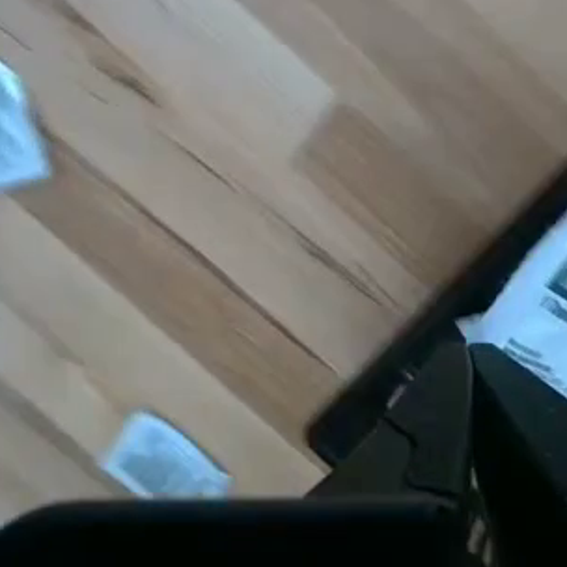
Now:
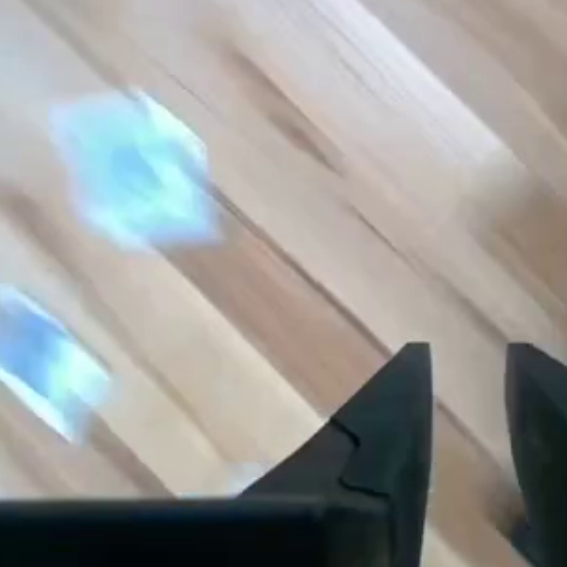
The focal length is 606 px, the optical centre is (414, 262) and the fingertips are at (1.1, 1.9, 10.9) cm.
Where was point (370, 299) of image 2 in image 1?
[209, 232]
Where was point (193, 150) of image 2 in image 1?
[27, 97]
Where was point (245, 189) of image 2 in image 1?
[79, 131]
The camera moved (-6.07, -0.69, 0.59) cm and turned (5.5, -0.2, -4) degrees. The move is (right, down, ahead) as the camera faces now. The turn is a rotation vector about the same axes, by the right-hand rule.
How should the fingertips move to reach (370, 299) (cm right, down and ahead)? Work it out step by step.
In image 1: (209, 232)
Lens distortion: small
With the camera's turn undone = (209, 232) rotated by (-5.5, 0.2, 4) degrees = (212, 276)
Shift in x = 212 - 370 = -158 px
Pixels from centre = 212 - 414 = -202 px
Depth = (focal length · move right - pixels from centre · move ahead) / shift = (606 · (-6.07) - (-202) · 0.59) / (-158) = (-3678.42 - (-119.18)) / (-158) = -3559.24 / (-158) = 22.5 cm
Right of the camera = (x - centre x) · depth / focal length = (370 - 414) · 22.5 / 606 = -1.6 cm
Down from the camera = (y - centre y) · depth / focal length = (299 - 262) · 22.5 / 606 = 1.4 cm
From the fingertips = (right, down, depth) - fingertips = (-1.6, 1.4, 22.5) - (1.1, 1.9, 10.9) = (-2.7, -0.5, 11.6) cm
Between the fingers? no
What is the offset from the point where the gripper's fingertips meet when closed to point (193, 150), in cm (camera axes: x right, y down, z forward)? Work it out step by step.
In image 1: (27, 97)
Lens distortion: small
With the camera's turn undone = (27, 97) rotated by (-5.5, 0.2, 4) degrees = (49, 133)
Shift in x = 49 - 193 = -144 px
Pixels from centre = 49 - 414 = -365 px
Depth = (focal length · move right - pixels from centre · move ahead) / shift = (606 · (-6.07) - (-365) · 0.59) / (-144) = (-3678.42 - (-215.35)) / (-144) = -3463.07 / (-144) = 24.0 cm
Right of the camera = (x - centre x) · depth / focal length = (193 - 414) · 24.0 / 606 = -8.8 cm
Down from the camera = (y - centre y) · depth / focal length = (150 - 262) · 24.0 / 606 = -4.4 cm
From the fingertips = (right, down, depth) - fingertips = (-8.8, -4.4, 24.0) - (1.1, 1.9, 10.9) = (-9.9, -6.3, 13.1) cm
Between the fingers? no
